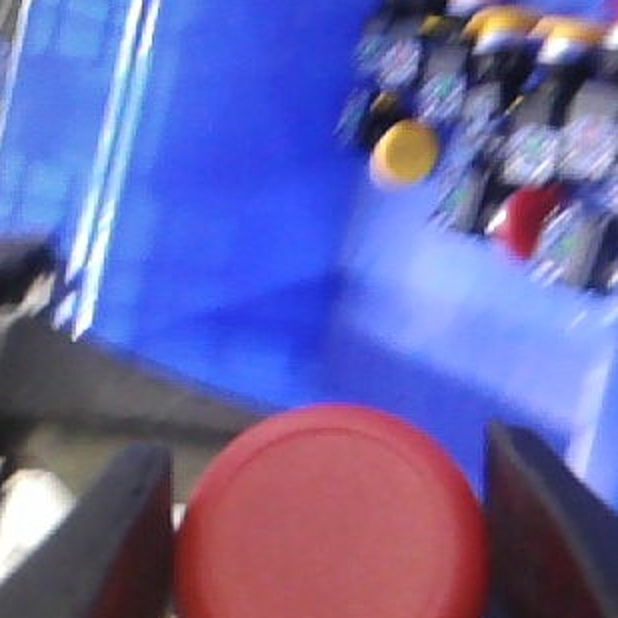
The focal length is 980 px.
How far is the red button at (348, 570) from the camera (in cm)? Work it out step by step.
Real span ~ 3.3 cm
Edge pixels: (177, 570), (487, 570)
Span in the image = 487 - 177 = 310 px
Distance = focal length * real span / span in the image = 980 * 3.3 / 310 = 10.4 cm
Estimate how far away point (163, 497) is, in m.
0.102
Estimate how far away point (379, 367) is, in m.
0.579
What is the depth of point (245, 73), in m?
0.604
